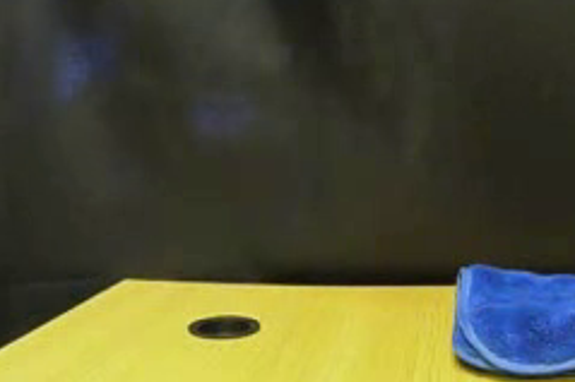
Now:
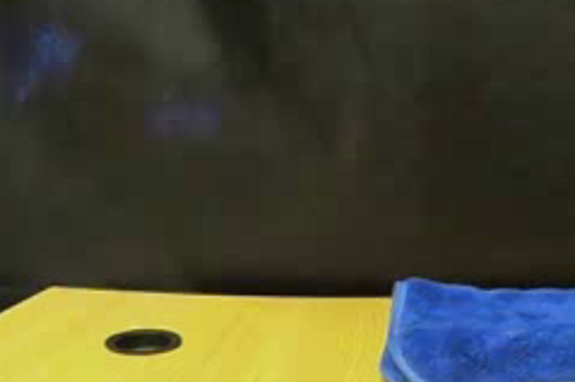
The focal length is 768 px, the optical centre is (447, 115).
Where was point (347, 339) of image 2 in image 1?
[417, 321]
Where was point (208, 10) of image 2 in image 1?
[279, 17]
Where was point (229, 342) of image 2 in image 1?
[305, 325]
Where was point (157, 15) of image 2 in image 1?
[230, 21]
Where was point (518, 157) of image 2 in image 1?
[571, 153]
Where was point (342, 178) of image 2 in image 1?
[407, 174]
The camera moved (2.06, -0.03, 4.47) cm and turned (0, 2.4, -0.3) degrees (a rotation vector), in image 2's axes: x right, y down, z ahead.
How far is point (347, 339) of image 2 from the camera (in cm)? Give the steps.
Match in image 1: (417, 321)
Lens distortion: too large to triangulate
Estimated depth ≈ 49.7 cm
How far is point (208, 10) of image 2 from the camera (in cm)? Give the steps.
Match in image 1: (279, 17)
Lens distortion: too large to triangulate
Estimated depth ≈ 57.2 cm
